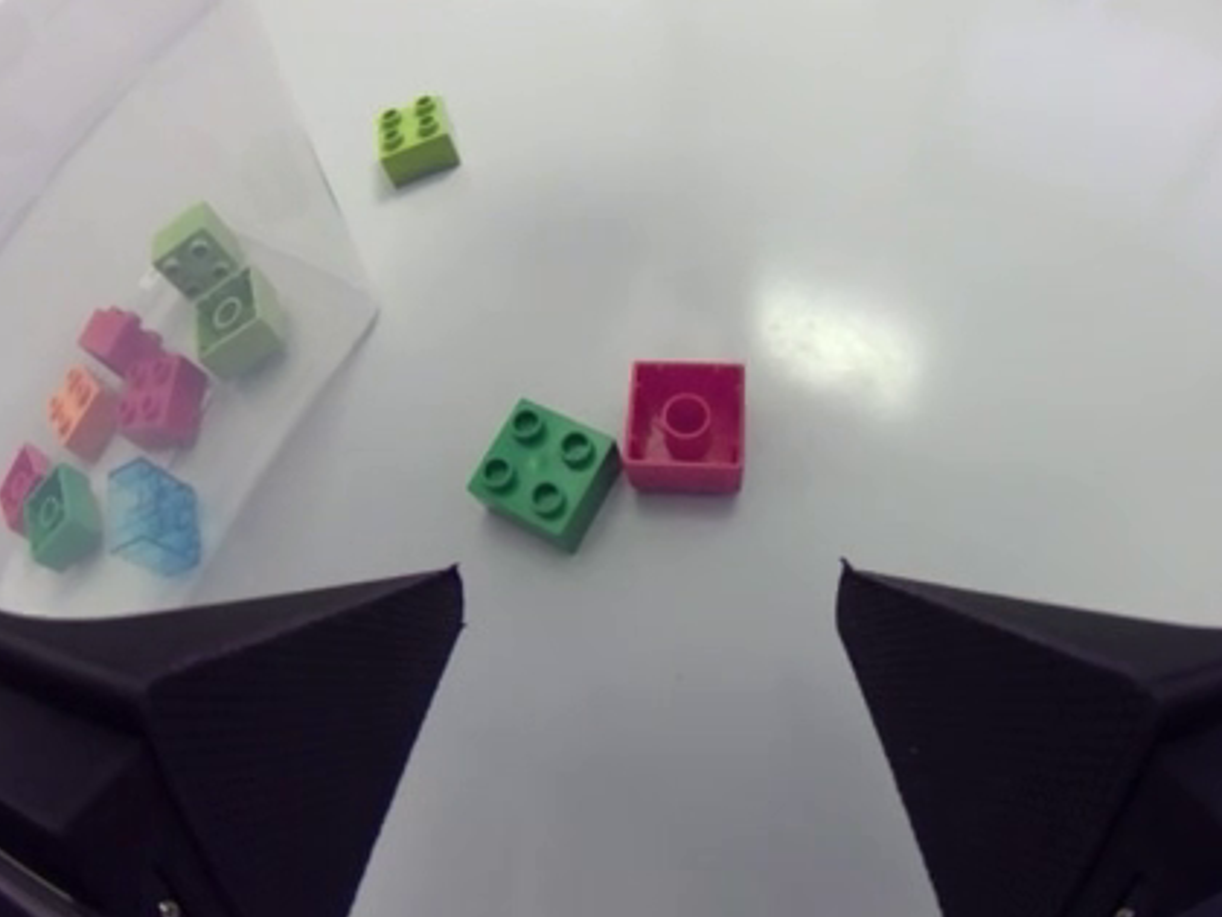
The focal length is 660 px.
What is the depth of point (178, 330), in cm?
14.6
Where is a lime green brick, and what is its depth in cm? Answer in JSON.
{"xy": [240, 312], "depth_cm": 16.7}
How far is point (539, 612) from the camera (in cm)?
18.1
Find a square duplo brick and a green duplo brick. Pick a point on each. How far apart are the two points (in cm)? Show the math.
Square duplo brick: at (146, 496), depth ≈ 15.5 cm
Green duplo brick: at (548, 467), depth ≈ 17.8 cm
Offset in the image plane ≈ 12.3 cm
Depth offset = 17.8 − 15.5 = 2.3 cm
Distance = √(offset in the image plane² + depth offset²) = √(12.3² + 2.3²) = 12.5 cm
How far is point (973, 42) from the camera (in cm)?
28.1
